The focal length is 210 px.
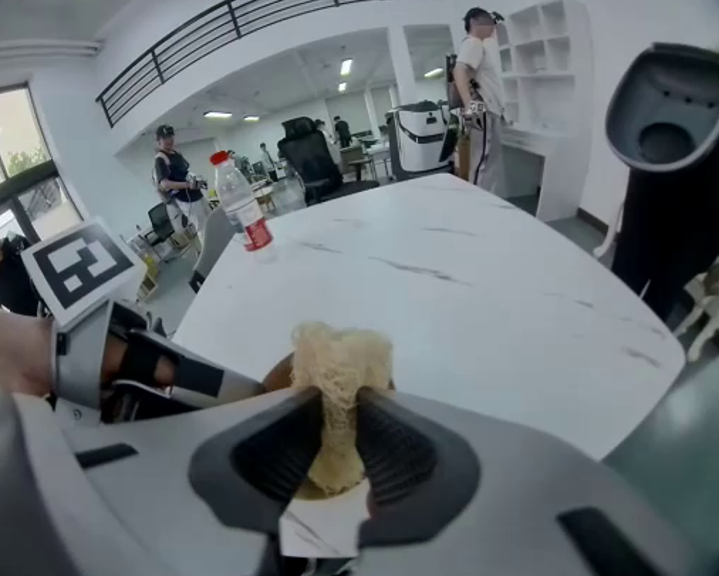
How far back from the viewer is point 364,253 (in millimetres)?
363

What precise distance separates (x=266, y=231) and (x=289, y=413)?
0.387 metres

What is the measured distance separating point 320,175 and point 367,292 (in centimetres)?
172.3

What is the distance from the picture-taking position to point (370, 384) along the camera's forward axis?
0.105m

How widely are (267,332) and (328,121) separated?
18.957 ft

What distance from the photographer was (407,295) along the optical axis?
27.4cm

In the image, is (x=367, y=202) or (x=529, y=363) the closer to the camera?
(x=529, y=363)

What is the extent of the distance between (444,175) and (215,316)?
70.2 centimetres

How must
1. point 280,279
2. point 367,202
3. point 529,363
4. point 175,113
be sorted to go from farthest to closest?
point 175,113 > point 367,202 > point 280,279 > point 529,363

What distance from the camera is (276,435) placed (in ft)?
0.220

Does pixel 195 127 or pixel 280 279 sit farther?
pixel 195 127

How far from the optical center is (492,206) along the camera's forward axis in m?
0.398

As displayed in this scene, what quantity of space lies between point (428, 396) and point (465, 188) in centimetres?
51.6

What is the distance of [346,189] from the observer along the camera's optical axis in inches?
65.70

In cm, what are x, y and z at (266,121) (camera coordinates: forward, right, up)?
(401.9, -217.9, 398.7)

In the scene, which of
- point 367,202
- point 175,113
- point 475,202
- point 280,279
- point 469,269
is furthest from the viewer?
point 175,113

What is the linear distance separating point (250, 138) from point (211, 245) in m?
4.988

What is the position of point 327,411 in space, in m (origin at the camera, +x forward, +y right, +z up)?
(0.099, -0.015, -0.062)

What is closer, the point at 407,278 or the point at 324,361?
the point at 324,361

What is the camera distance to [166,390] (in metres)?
0.093

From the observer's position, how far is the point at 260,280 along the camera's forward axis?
369mm

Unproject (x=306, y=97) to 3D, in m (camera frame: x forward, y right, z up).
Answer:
(3.858, -1.180, 4.450)

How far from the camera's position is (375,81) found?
12.330 ft
